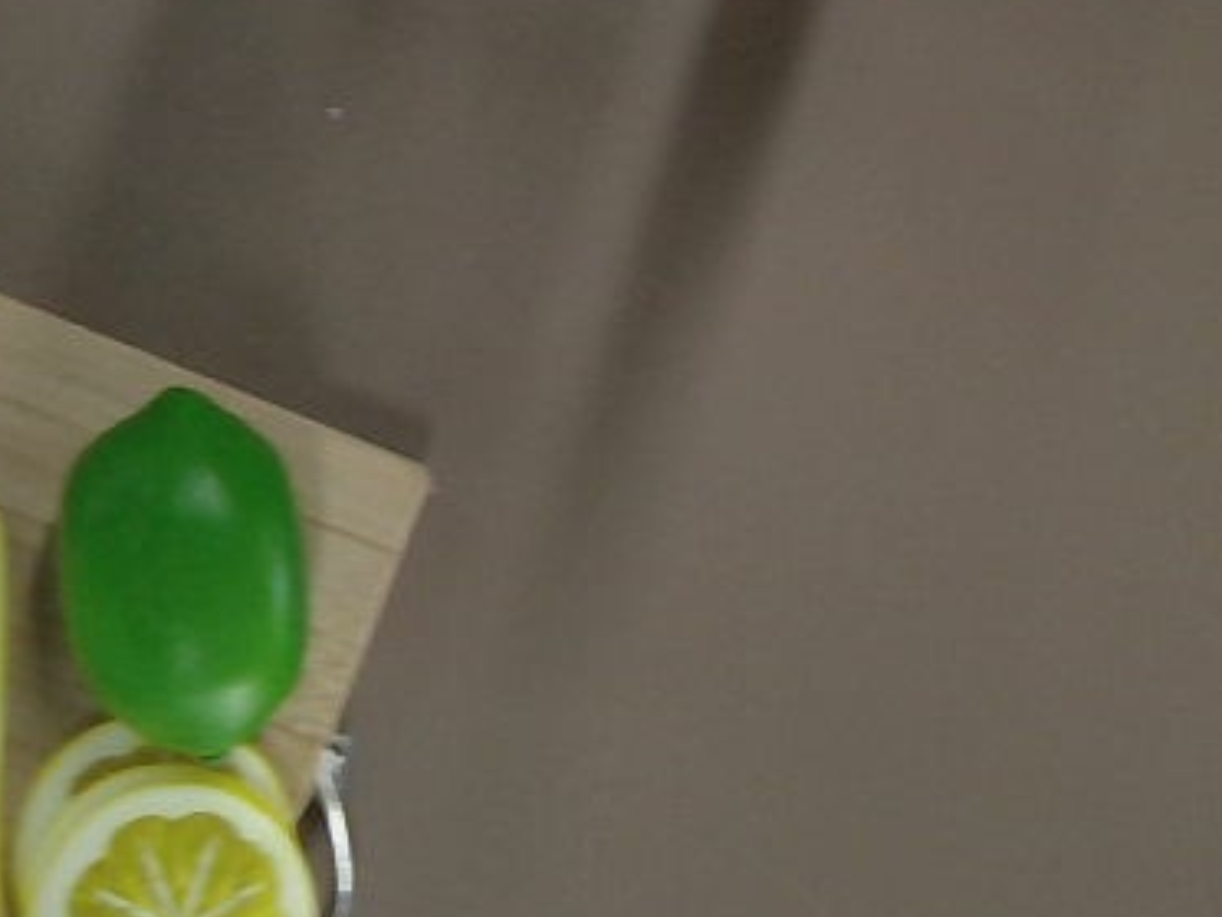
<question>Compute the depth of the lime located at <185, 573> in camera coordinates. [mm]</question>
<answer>around 292 millimeters</answer>
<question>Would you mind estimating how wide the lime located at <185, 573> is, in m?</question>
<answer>around 0.047 meters</answer>
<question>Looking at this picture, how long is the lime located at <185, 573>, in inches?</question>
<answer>around 2.8 inches</answer>
